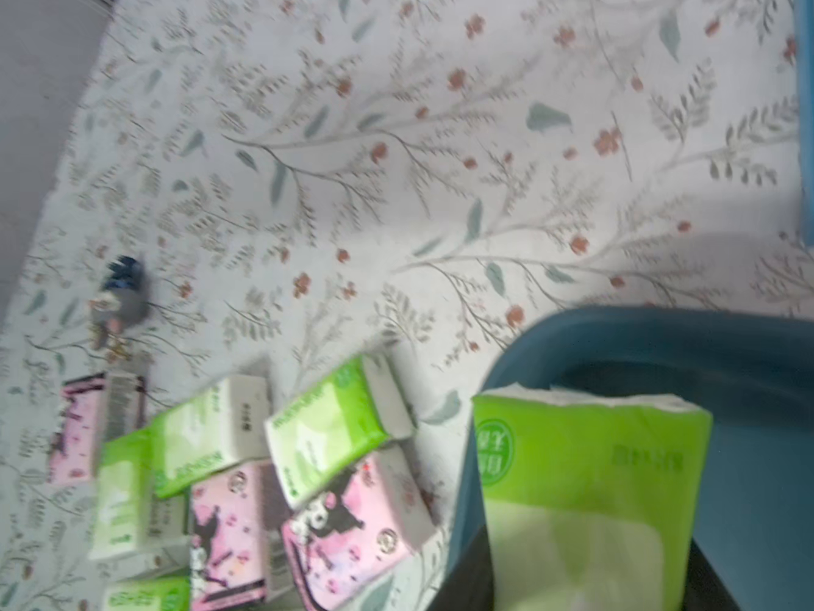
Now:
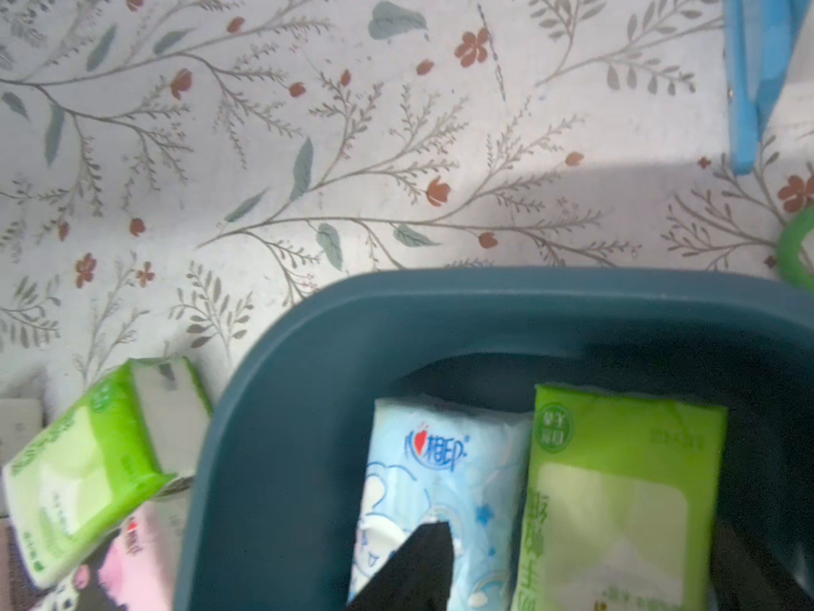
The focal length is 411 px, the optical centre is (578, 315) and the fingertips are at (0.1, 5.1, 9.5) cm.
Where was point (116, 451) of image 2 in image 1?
[354, 415]
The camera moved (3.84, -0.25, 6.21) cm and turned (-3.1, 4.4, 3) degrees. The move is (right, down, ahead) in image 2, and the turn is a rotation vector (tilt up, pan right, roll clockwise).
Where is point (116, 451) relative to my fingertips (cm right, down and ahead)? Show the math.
In image 1: (354, 415)
Lens distortion: small
Without the rotation = (354, 415) rotated by (3.1, -4.4, -3) degrees = (320, 408)
Disparity in x = 320 − 116 = 204 px
Pixels from centre = 320 − 578 = -258 px
Depth = (focal length × move right − pixels from centre × move ahead) ÷ disparity = (411 × 3.84 − (-258) × 6.21) ÷ 204 = (1578.24 − (-1602.18)) ÷ 204 = 3180.42 ÷ 204 = 15.6 cm
Right of the camera ≈ -17.7 cm
Down from the camera ≈ 4.8 cm
Offset = (right, down, depth) − fingertips = (-17.7, 4.8, 15.6) − (0.1, 5.1, 9.5) = (-17.8, -0.3, 6.1) cm
Between the fingers? no
